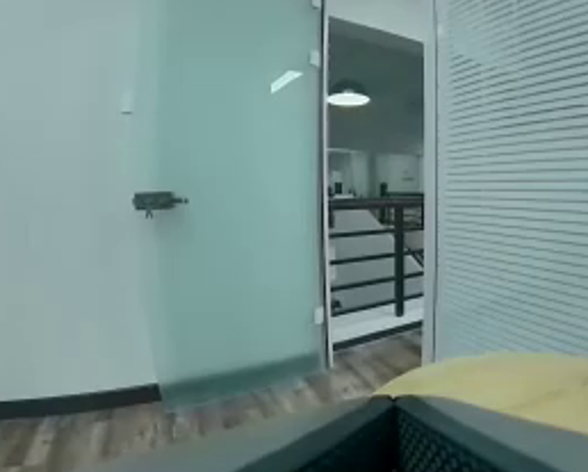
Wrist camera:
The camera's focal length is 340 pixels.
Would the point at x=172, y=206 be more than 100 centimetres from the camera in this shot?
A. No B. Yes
B.
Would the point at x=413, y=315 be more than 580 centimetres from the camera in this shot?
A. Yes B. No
B.
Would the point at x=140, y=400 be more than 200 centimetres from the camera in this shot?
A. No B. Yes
A.
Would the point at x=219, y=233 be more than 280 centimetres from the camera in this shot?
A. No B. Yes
A.
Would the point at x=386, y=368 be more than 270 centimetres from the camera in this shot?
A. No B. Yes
A.
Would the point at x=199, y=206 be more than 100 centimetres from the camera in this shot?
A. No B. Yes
B.
